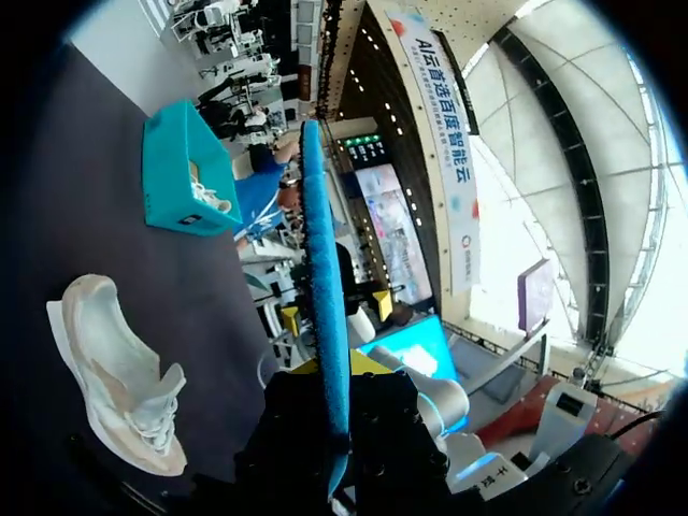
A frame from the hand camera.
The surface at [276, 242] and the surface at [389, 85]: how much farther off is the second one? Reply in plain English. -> The surface at [389, 85] sits 2.9 feet further back.
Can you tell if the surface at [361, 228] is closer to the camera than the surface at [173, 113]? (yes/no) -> No
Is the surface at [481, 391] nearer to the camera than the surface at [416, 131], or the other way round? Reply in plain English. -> The closer one is the surface at [481, 391].
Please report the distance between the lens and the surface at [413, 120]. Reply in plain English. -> The surface at [413, 120] sits about 16.6 feet away.
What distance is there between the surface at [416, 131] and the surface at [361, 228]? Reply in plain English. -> The distance is about 11.4 feet.
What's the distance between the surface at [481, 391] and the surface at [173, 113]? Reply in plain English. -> 11.7 feet
